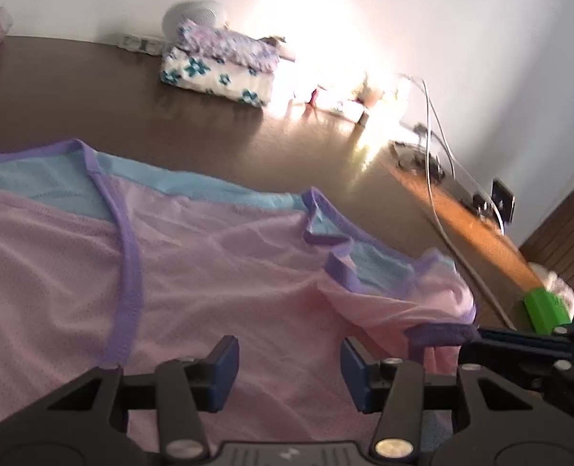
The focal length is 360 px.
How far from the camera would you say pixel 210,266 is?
21.2cm
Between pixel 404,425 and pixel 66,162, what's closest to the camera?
Pixel 404,425
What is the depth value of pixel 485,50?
70.6cm
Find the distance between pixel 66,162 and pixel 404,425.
27.6cm
